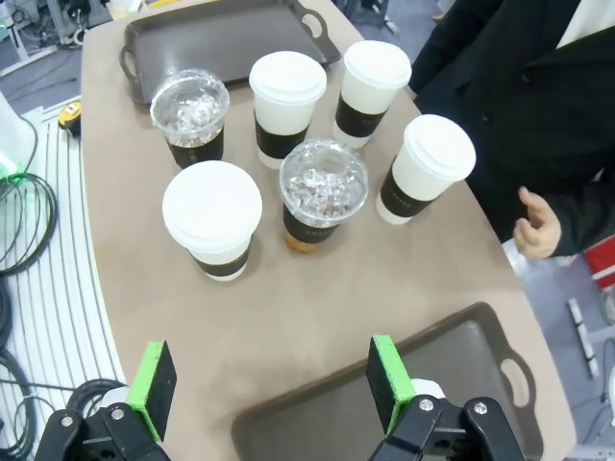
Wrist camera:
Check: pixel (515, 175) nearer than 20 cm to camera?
no
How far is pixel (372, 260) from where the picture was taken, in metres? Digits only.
0.459
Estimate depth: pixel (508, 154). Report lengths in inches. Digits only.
18.4
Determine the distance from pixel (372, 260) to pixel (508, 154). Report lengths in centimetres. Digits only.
27.8
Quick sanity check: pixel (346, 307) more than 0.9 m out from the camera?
no
